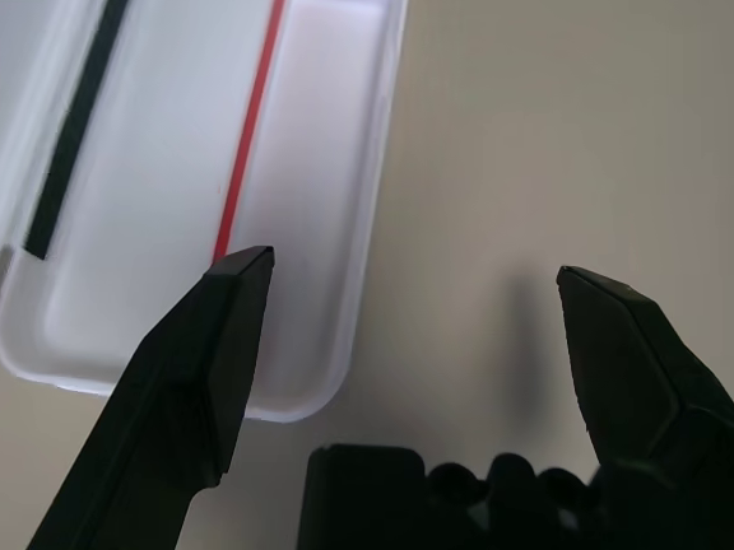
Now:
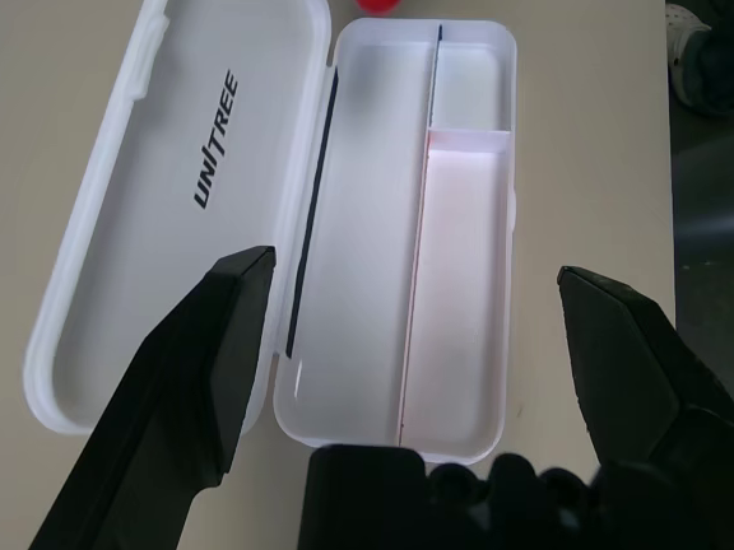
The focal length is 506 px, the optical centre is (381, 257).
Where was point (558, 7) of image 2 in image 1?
out of view
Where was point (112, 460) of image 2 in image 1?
on the gripper
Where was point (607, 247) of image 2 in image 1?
out of view
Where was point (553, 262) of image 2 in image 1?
hidden
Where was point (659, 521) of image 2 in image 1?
on the gripper
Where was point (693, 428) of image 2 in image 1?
on the gripper
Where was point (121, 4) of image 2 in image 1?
out of view
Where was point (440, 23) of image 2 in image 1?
out of view
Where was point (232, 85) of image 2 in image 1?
out of view
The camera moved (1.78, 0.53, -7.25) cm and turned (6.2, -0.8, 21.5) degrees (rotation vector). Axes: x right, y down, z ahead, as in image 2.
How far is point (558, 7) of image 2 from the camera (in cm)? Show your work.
In image 1: out of view, so can't triangulate
Estimated depth ≈ 25.3 cm
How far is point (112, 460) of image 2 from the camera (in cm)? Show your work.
In image 1: it moves with the camera, so can't triangulate
Estimated depth ≈ 6.7 cm
